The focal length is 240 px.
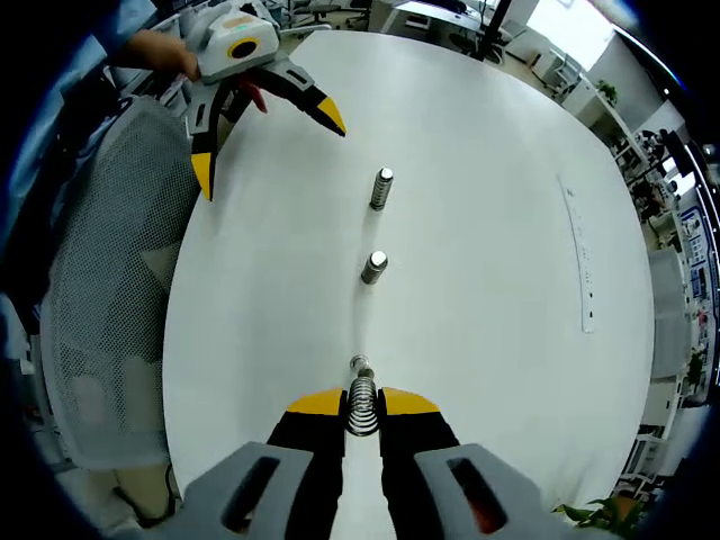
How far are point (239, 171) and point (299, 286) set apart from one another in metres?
0.17

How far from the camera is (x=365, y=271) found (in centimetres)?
21.0

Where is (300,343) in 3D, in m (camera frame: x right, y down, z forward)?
(-0.059, 0.061, 0.211)

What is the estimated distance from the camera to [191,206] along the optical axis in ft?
0.83

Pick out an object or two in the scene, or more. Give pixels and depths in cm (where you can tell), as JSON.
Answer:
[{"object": "pin", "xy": [360, 365], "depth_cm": 19.8}, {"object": "mesh chair", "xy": [106, 282]}, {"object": "spring", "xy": [360, 407], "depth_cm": 10.0}]

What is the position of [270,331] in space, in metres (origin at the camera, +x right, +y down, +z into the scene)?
(-0.089, 0.050, 0.210)

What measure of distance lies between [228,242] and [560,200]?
20.09 inches

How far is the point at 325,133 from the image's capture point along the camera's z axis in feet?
0.88

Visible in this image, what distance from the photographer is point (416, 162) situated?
27.1cm

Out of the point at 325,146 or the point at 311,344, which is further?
the point at 325,146

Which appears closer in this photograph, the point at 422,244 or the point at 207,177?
the point at 207,177

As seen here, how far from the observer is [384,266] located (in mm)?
177

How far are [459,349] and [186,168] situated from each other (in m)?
0.41

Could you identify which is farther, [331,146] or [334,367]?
[331,146]

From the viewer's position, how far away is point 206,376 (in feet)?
0.63

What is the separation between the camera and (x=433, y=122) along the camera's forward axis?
29.6 cm

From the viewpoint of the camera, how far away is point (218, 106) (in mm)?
157

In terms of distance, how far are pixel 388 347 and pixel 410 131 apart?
285 millimetres
